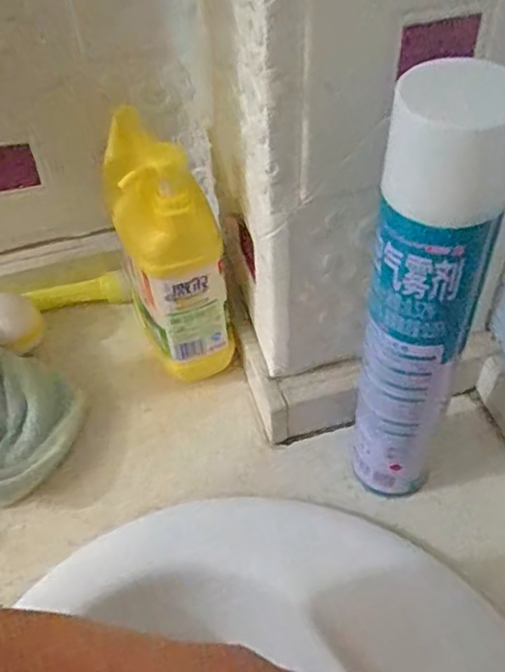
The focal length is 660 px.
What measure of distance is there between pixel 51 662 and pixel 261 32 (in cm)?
33.4

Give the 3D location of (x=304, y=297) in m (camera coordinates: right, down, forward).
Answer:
(0.039, -0.029, 0.501)

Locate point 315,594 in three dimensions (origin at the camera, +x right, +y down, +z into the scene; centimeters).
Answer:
(4.8, 19.6, 50.1)

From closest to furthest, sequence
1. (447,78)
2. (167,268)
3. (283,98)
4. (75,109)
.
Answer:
1. (447,78)
2. (283,98)
3. (167,268)
4. (75,109)

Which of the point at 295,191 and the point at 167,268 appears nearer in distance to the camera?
the point at 295,191

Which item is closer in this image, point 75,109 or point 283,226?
point 283,226

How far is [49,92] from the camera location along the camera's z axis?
1.881ft

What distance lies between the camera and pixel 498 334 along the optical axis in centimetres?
56.3

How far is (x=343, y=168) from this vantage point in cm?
41.8

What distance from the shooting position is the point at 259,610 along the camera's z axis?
500 mm

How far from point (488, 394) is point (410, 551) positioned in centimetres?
16.5

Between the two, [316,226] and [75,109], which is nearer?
[316,226]

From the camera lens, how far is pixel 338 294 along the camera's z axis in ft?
1.659

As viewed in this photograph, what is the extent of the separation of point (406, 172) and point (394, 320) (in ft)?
0.323

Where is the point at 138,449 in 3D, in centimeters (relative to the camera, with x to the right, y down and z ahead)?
(-10.0, 10.0, 58.2)

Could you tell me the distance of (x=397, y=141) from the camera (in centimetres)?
31.6

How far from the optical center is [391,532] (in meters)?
0.523

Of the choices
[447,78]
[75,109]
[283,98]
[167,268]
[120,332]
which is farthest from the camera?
[120,332]

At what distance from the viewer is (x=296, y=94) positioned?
37.1cm

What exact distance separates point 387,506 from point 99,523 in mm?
236

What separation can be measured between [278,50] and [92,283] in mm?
400

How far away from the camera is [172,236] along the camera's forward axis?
1.584ft

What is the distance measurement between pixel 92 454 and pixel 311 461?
19.0 cm
